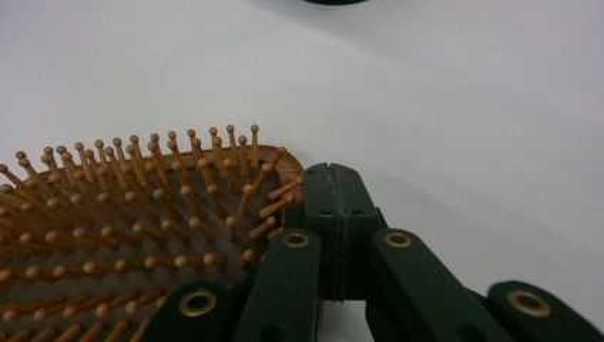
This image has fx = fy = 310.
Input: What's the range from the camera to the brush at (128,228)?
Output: Roughly 104 mm from the viewpoint.
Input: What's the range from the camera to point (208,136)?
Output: Roughly 150 mm from the viewpoint.
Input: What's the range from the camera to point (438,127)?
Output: Roughly 143 mm from the viewpoint.
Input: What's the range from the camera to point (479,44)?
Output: Roughly 163 mm from the viewpoint.
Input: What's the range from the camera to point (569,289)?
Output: Roughly 109 mm from the viewpoint.
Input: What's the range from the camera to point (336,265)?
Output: Roughly 77 mm from the viewpoint.
